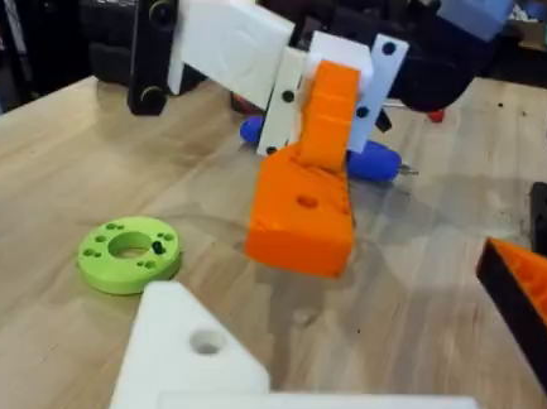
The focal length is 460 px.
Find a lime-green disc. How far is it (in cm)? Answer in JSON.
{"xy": [128, 254], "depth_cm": 42.4}
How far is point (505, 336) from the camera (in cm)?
37.1
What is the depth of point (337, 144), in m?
0.200
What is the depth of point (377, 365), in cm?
34.3
